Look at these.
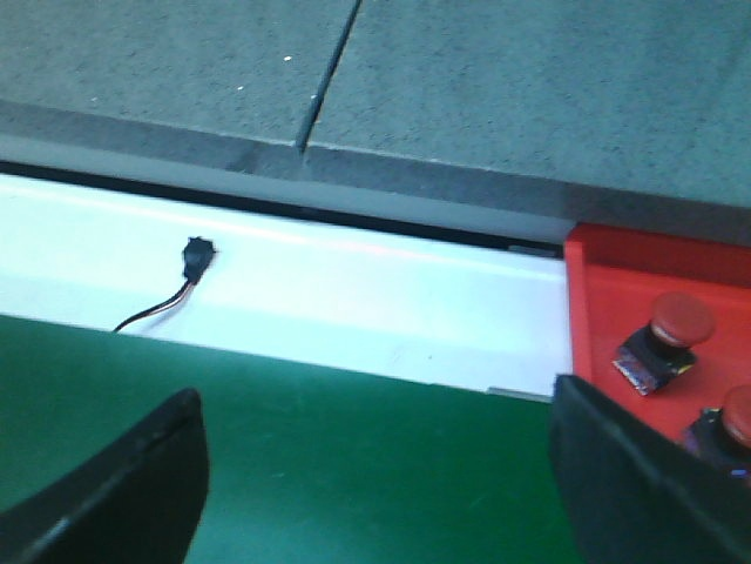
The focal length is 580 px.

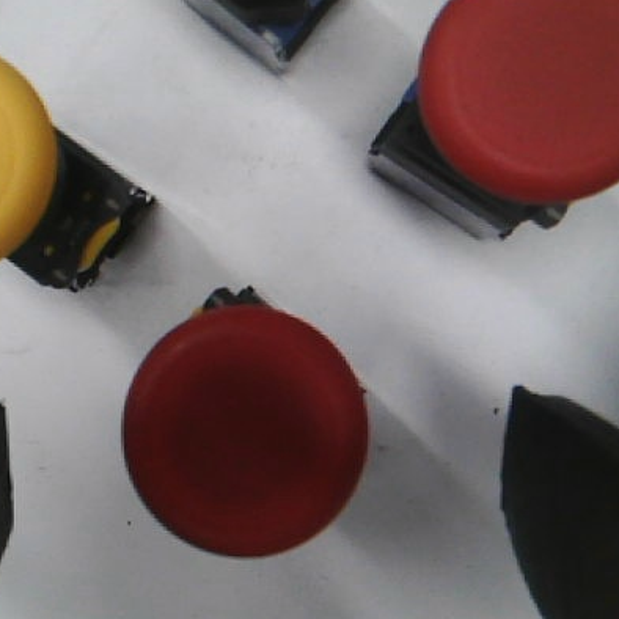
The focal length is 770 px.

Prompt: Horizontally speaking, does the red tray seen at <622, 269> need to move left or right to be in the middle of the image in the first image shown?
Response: left

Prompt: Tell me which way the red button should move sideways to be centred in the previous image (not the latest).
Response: left

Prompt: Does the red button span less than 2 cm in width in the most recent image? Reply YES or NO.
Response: NO

